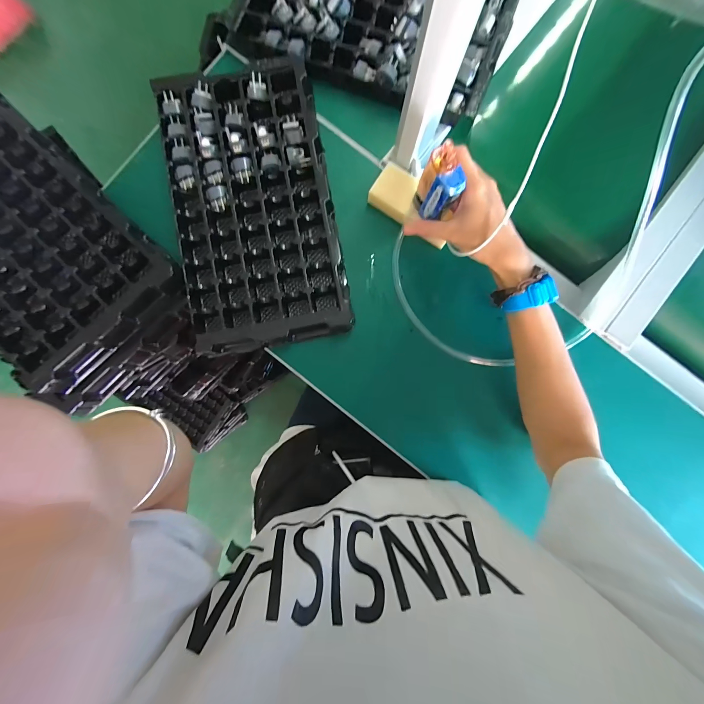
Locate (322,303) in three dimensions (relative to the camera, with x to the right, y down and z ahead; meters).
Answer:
(-0.040, -0.065, 0.397)

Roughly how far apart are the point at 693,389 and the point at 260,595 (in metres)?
0.617

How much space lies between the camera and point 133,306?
14.08 inches

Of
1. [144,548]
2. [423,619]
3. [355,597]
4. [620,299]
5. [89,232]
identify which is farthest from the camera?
[620,299]

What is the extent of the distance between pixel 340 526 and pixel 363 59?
1.822 ft

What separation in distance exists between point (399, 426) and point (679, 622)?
26.2 centimetres

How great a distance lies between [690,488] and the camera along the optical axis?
417 mm

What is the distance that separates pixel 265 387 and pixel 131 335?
0.711 m

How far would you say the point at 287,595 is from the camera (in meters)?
0.206

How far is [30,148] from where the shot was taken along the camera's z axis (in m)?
0.355

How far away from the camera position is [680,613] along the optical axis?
18.0 cm

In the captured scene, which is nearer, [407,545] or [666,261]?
[407,545]

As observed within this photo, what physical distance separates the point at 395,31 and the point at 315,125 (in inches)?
6.79

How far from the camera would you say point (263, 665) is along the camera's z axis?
174 millimetres

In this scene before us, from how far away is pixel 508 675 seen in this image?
0.583ft

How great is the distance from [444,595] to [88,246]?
0.505m

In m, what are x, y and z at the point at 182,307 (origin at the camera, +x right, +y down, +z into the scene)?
(-0.220, -0.058, 0.383)

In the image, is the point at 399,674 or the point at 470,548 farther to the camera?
the point at 470,548

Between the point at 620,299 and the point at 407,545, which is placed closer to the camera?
the point at 407,545

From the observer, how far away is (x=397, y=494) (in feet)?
1.075

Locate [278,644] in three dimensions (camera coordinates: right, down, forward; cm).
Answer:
(-4.6, 18.3, 18.4)

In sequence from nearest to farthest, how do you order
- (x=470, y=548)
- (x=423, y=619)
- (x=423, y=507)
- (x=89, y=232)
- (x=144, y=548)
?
(x=144, y=548), (x=423, y=619), (x=470, y=548), (x=423, y=507), (x=89, y=232)

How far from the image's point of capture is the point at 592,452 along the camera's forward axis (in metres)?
0.315
